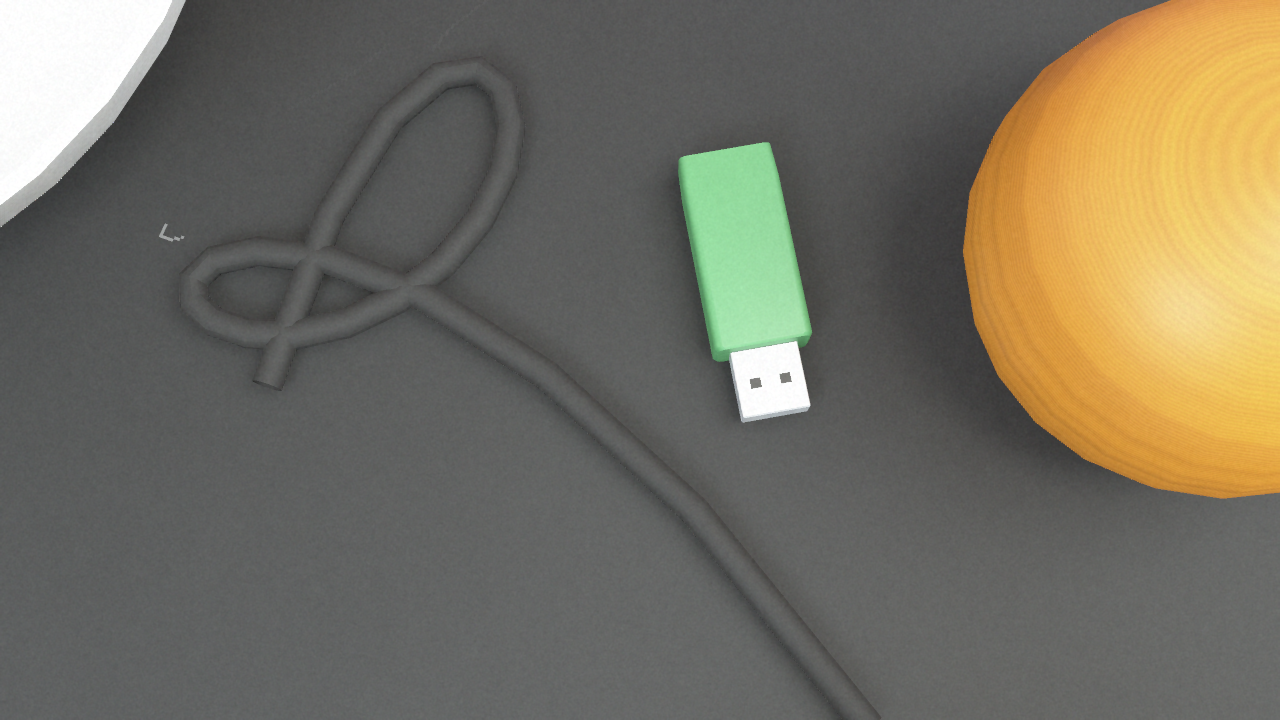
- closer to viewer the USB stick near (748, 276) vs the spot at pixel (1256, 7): The spot at pixel (1256, 7).
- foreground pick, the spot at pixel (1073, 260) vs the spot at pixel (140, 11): The spot at pixel (1073, 260).
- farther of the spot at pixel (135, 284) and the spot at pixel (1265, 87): The spot at pixel (135, 284).
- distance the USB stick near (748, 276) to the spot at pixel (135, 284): 11.1cm.
